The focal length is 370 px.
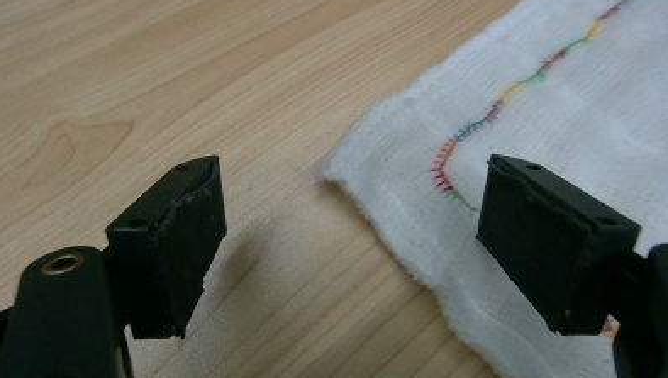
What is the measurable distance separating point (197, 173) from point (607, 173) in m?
0.129

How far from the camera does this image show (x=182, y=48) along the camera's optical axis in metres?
0.144

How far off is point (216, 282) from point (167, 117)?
0.063 metres

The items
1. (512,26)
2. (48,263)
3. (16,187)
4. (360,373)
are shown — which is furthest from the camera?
(512,26)

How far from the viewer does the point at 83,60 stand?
0.141 metres

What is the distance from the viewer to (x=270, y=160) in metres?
0.123

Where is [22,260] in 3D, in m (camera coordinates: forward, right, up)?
(0.106, -0.091, -0.021)

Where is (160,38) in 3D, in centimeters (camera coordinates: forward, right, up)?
(14.7, -7.0, 6.1)

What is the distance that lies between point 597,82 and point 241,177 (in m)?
0.138

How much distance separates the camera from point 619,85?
0.140 meters

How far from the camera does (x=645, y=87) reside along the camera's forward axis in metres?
0.140

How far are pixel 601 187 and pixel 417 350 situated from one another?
8.1 cm

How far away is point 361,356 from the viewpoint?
3.82 inches

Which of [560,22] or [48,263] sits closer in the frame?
[48,263]

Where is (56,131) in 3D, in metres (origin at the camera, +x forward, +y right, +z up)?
(0.126, -0.097, 0.020)

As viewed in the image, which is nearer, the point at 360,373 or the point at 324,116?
the point at 360,373

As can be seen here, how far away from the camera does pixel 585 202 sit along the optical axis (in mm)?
72

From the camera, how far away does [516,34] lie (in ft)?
0.497

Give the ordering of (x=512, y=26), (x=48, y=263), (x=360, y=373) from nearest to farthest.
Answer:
(x=48, y=263)
(x=360, y=373)
(x=512, y=26)

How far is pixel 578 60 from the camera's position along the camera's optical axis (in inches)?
5.73

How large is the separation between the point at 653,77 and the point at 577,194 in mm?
109

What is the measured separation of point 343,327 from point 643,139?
12.3 cm

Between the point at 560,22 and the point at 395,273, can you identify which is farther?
the point at 560,22
